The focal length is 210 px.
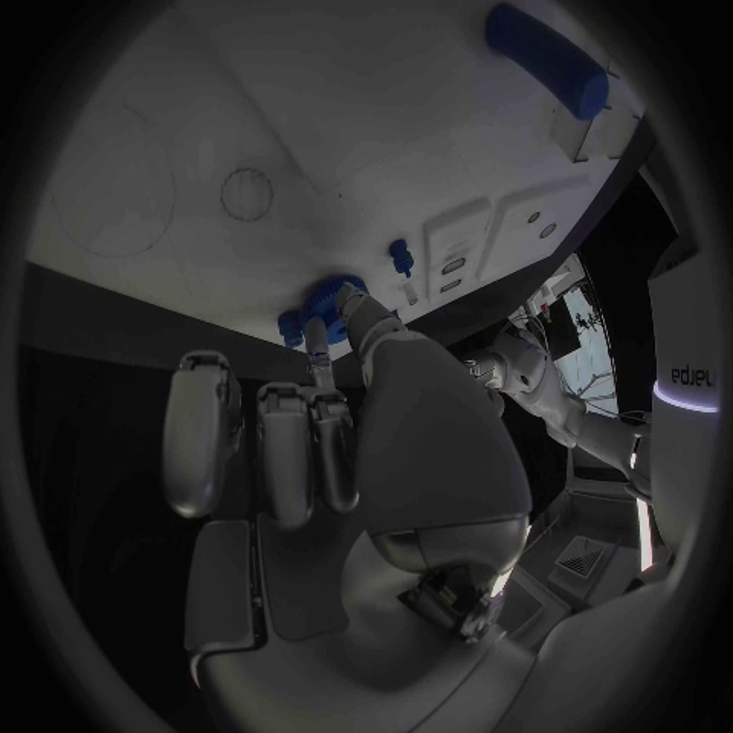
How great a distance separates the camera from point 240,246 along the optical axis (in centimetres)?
9.0

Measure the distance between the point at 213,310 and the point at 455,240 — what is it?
0.182 m

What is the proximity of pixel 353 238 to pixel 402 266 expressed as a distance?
0.123 ft

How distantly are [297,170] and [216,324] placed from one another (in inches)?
4.53

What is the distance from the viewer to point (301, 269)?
0.126 m

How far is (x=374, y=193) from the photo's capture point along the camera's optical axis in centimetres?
9.2

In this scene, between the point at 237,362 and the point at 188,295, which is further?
the point at 237,362

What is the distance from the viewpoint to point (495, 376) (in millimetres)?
318

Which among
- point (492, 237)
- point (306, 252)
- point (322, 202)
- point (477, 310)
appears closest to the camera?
point (322, 202)

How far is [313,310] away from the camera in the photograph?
15.1cm

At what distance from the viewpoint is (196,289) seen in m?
0.097

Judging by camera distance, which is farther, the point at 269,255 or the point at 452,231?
the point at 452,231

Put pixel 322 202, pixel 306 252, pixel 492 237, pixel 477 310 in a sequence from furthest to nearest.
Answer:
pixel 477 310
pixel 492 237
pixel 306 252
pixel 322 202

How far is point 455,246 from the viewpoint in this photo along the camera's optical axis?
0.144m

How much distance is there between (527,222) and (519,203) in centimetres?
3.6

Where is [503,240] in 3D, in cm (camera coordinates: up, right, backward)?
(9.4, 13.3, -15.1)

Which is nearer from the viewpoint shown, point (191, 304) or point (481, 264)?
point (191, 304)

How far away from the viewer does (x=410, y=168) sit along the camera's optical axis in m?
0.083

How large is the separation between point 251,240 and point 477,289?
29.1cm

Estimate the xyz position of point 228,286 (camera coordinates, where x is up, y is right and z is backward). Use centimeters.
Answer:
(4.0, -8.2, -10.9)

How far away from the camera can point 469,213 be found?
0.374ft

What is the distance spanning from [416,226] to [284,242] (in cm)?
8.5

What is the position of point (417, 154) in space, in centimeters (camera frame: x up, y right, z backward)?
(8.1, 2.7, -7.7)
